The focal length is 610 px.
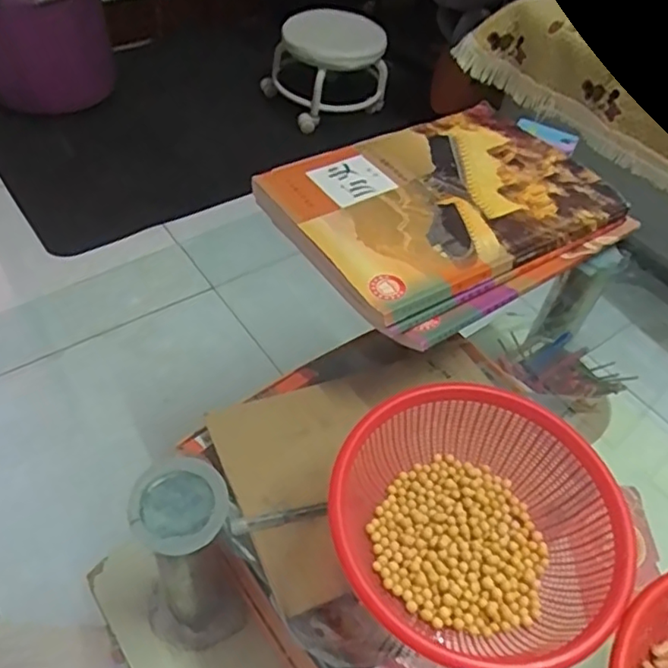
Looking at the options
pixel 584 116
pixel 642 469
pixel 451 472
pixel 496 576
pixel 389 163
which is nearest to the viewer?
pixel 496 576

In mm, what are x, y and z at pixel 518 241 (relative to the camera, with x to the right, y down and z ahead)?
(160, -80, 529)

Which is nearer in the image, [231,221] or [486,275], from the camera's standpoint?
[486,275]

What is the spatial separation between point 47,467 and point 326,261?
0.705m

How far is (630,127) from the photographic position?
100.4 centimetres

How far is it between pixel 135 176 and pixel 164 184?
74 millimetres

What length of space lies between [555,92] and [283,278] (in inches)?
23.59

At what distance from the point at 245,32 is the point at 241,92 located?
4.86 inches

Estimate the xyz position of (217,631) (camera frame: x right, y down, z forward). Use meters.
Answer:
(-0.099, 0.254, 0.520)

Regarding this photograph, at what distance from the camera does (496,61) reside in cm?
115.9

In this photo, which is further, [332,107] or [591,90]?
[332,107]

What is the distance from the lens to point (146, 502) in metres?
0.393

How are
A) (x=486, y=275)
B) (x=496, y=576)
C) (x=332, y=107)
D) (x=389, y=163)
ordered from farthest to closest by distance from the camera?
(x=332, y=107) > (x=389, y=163) > (x=486, y=275) > (x=496, y=576)

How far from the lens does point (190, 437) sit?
497 mm

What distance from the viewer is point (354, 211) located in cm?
54.0

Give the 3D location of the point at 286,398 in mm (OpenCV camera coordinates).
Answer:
(-40, 54, 517)

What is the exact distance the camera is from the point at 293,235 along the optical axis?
0.525 meters

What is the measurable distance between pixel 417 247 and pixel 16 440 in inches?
29.56

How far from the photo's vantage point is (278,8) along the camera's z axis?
136.8 centimetres

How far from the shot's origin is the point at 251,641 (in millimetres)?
516

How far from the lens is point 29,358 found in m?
0.974

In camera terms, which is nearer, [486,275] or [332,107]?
[486,275]

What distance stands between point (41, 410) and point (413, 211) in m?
0.713
